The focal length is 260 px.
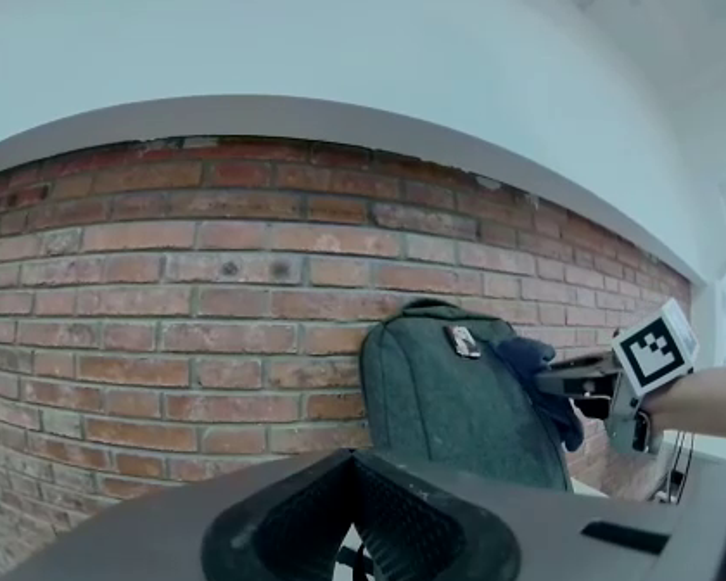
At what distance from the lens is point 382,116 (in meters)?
0.366

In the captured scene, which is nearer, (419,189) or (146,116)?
(146,116)

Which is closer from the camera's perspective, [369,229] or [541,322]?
[369,229]

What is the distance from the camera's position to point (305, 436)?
392 mm

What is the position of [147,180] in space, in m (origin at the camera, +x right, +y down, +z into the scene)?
(-0.382, -0.213, 0.373)

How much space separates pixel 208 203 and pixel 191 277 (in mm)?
133

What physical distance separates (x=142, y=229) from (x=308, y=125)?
1.084 ft

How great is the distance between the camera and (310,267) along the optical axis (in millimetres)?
435

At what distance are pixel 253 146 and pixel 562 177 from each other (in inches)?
23.98

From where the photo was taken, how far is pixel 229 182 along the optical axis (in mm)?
414

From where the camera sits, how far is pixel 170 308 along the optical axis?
14.25 inches

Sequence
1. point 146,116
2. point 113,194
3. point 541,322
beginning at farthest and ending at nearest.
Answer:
point 541,322, point 113,194, point 146,116

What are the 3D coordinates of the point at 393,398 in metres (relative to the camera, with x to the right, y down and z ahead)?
(0.037, 0.126, 0.286)

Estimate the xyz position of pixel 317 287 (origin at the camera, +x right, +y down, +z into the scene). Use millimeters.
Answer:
(-77, -5, 434)

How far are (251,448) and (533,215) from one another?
80.9 cm

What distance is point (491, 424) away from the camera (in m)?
0.259

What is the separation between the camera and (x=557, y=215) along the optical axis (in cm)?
63.5

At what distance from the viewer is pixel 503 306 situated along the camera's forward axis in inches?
21.26

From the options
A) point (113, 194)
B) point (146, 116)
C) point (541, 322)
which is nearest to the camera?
point (146, 116)

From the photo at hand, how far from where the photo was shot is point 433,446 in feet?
0.778

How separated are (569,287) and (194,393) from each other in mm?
899

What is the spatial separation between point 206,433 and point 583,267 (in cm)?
100.5

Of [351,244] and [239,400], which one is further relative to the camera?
[351,244]
